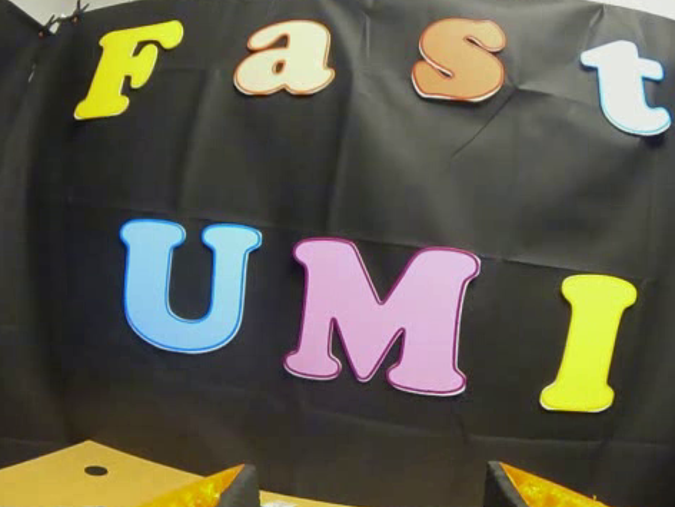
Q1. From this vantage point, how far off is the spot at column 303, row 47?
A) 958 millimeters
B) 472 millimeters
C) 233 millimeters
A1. A

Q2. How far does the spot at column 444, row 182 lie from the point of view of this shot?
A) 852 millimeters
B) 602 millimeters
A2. A

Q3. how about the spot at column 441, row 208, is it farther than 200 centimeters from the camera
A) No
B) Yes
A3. A

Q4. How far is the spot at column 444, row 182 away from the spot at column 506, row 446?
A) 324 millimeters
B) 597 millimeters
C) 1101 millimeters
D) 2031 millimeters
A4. B

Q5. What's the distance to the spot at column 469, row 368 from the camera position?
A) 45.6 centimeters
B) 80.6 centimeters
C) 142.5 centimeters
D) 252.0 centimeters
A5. B

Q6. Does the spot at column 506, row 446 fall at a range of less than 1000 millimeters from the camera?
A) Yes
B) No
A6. A

